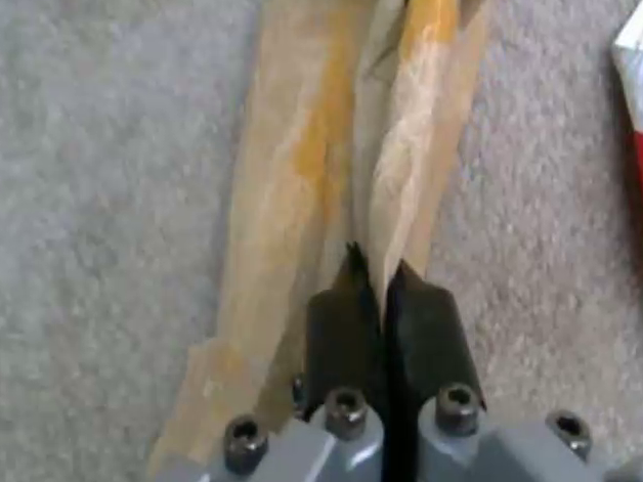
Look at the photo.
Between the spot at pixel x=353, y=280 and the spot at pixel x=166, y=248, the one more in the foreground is the spot at pixel x=353, y=280.
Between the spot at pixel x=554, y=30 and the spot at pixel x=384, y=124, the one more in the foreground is the spot at pixel x=384, y=124.
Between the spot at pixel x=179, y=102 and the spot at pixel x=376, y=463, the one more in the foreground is the spot at pixel x=376, y=463.
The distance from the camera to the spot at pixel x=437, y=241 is 16.3 centimeters.
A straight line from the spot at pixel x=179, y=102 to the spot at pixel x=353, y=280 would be 6.9 centimeters long.
